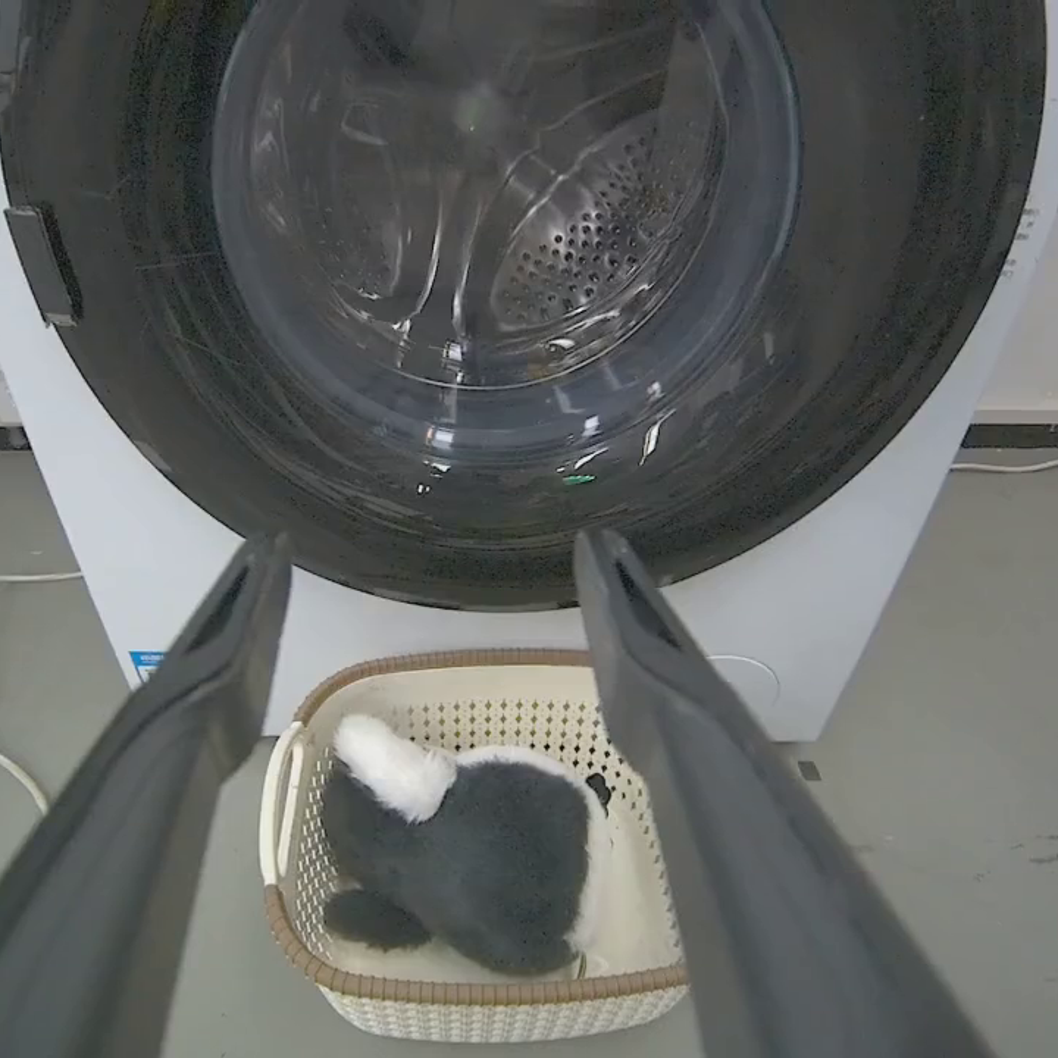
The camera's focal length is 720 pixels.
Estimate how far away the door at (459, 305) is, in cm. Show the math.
Real size ≈ 47.8 cm
Edges: (38, 305), (983, 305)
Apparent size = 983 − 38 = 945 px
Distance = focal length × real size ÷ apparent size = 720 × 47.8 ÷ 945 = 36.4 cm
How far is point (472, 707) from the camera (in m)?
0.576
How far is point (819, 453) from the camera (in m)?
0.402
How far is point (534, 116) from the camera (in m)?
0.381
